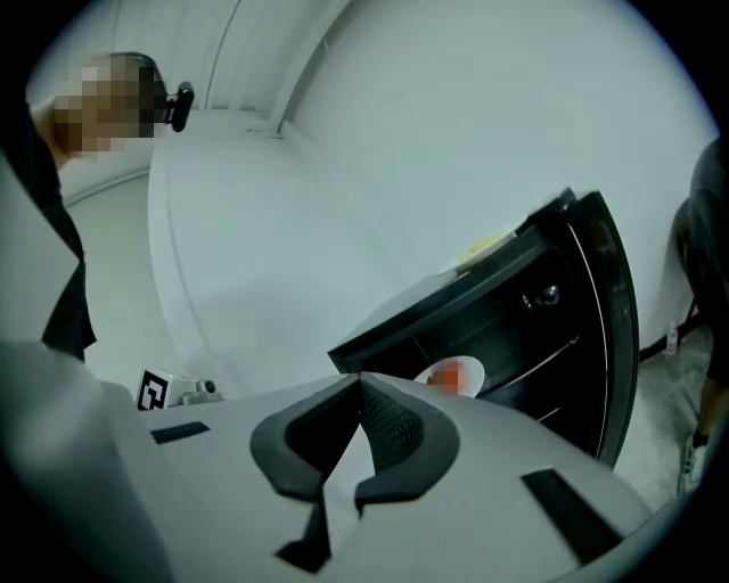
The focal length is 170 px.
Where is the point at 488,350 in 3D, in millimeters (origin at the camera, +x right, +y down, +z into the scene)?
(358, 171, 422)

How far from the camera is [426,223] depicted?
2.497 ft

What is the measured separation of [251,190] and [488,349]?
1230mm

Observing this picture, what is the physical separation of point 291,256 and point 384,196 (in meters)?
0.565

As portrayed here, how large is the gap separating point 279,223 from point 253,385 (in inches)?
27.99

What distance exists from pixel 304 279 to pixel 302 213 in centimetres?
41.9

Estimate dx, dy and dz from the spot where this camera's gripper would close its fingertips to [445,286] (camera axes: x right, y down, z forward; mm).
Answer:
(103, -59, 85)

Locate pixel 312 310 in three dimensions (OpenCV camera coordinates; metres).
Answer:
(-0.216, 0.080, 0.696)

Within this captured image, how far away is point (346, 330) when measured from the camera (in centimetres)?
75.1

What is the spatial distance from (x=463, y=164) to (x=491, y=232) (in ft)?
1.018

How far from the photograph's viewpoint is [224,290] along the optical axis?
513mm

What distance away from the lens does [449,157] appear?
1.908 ft

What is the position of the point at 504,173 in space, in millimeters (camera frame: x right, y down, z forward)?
(540, -456, 478)

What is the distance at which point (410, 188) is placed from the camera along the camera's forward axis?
2.431ft

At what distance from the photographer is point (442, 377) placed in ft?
0.875

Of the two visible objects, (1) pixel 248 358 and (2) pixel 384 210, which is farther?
(2) pixel 384 210

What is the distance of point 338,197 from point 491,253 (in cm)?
103.9

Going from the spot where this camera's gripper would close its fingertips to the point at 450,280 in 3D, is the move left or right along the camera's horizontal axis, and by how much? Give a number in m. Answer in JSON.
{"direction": "right", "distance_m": 0.112}

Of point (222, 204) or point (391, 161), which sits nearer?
point (222, 204)

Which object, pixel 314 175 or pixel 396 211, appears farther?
pixel 314 175

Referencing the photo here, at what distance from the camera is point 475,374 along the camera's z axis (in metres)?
0.238

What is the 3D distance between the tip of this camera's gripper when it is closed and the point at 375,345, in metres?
0.129

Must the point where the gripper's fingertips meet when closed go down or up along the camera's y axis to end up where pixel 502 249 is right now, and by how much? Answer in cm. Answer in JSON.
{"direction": "up", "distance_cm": 10.0}

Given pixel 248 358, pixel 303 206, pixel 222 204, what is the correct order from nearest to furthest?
pixel 248 358, pixel 222 204, pixel 303 206

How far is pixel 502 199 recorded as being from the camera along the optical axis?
52.3cm

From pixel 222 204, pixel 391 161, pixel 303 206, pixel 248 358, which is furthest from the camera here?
pixel 303 206

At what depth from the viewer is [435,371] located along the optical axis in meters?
0.288
